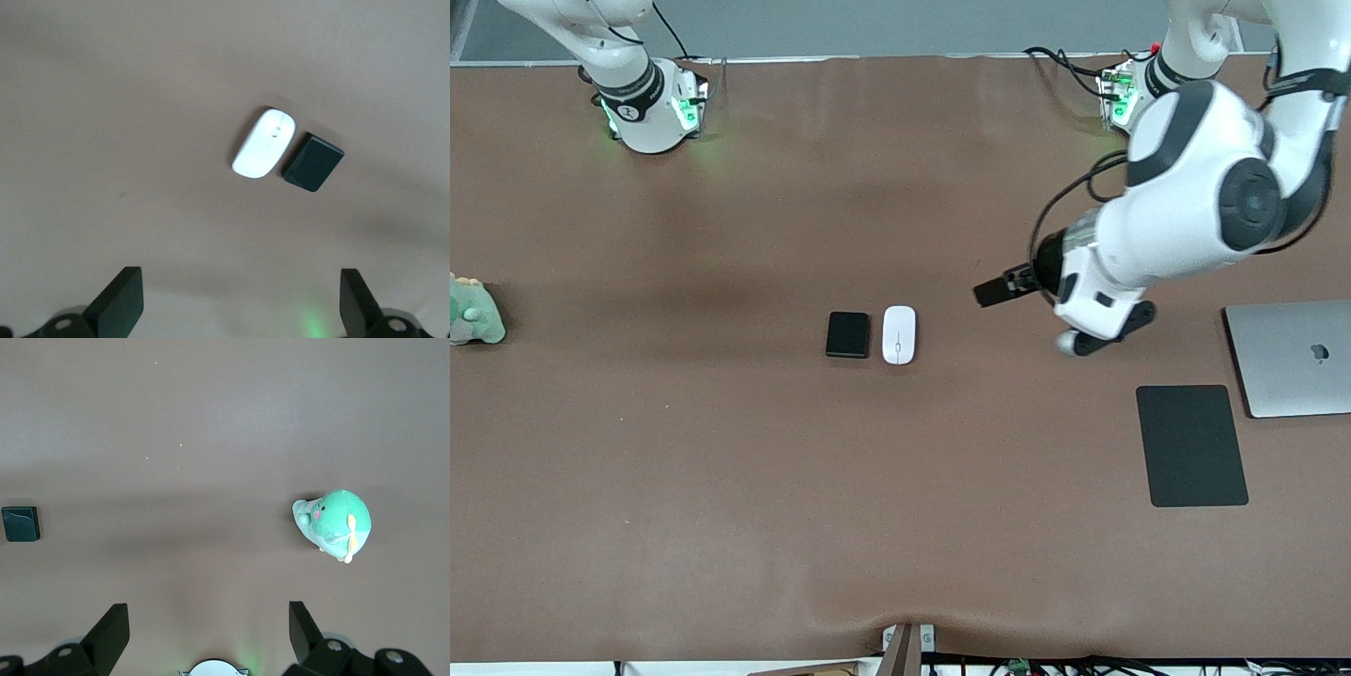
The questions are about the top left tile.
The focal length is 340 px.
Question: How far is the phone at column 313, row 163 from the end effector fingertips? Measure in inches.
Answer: Close to 14.4 inches.

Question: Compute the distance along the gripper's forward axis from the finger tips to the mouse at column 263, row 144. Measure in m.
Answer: It's 0.313 meters.

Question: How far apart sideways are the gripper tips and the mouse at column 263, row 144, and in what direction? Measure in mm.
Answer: 11 millimeters right or so.

